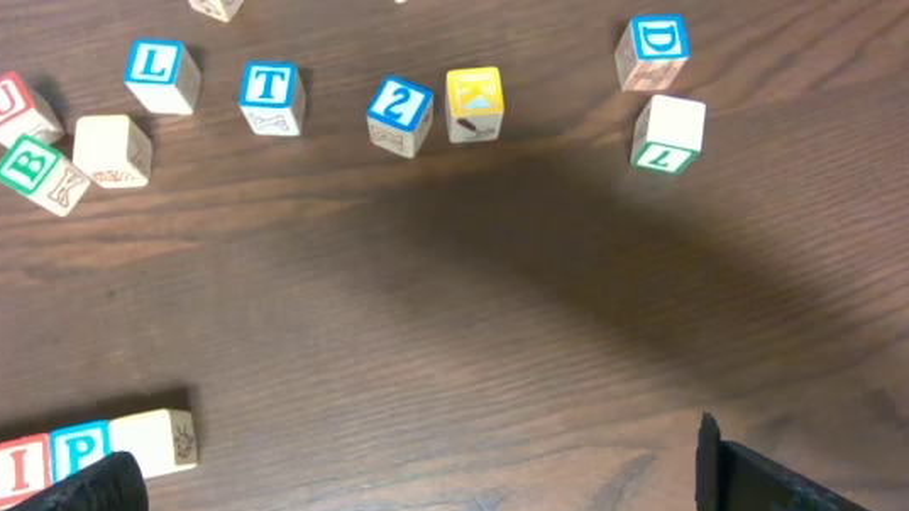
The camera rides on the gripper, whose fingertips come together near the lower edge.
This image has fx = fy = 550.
How far away along the pointing direction is the red-faced cube @ (12,112) from the gripper fingertips, in m? Roughly is fine.
around 0.26 meters

Give the two-axis move, ignoring depth, that centers the gripper on the red-faced cube @ (12,112). (Unit: m) Roughly is fine.
left by 0.23 meters / up by 0.04 meters

